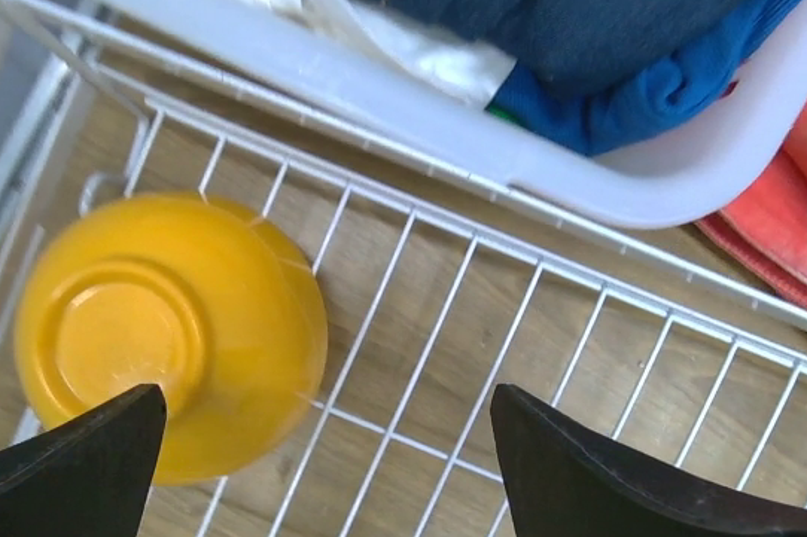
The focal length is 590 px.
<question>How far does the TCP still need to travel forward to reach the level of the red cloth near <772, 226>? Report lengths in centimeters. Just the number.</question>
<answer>10.0</answer>
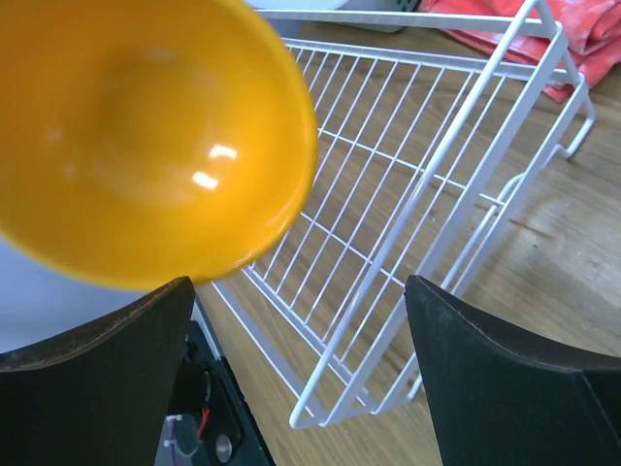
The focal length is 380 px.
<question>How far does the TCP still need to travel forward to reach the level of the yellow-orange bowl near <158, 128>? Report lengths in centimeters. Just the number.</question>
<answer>5.4</answer>
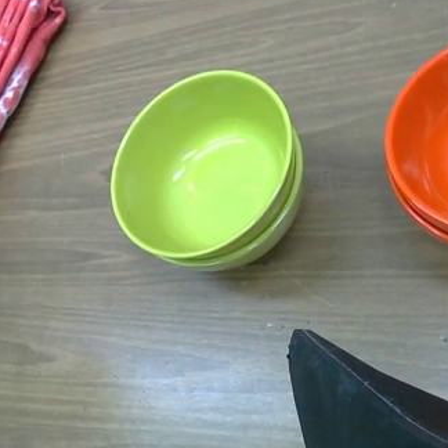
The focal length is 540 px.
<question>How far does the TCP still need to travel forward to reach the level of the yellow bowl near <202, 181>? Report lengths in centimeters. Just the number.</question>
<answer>18.9</answer>
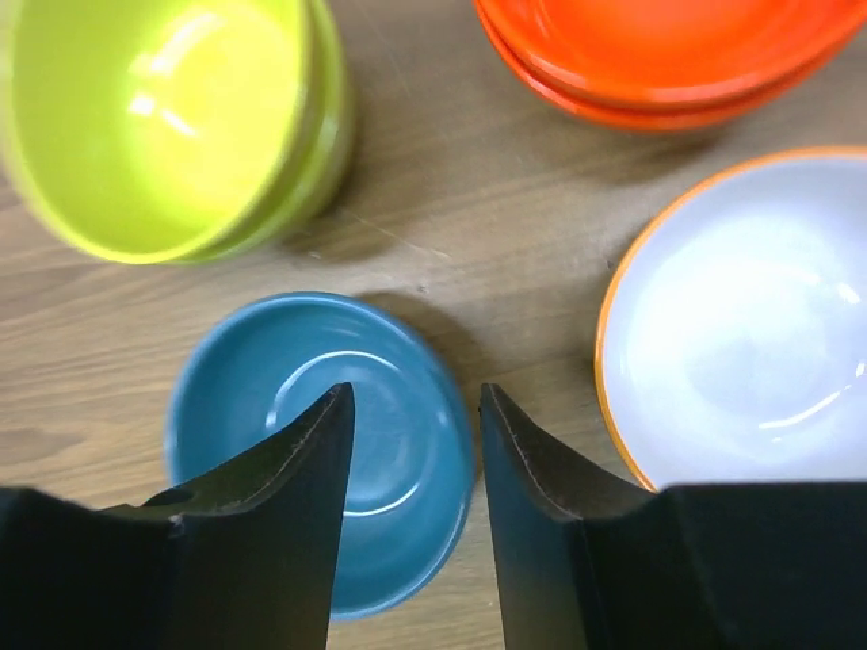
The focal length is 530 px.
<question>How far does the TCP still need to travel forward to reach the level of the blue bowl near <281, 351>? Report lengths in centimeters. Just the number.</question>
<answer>4.7</answer>
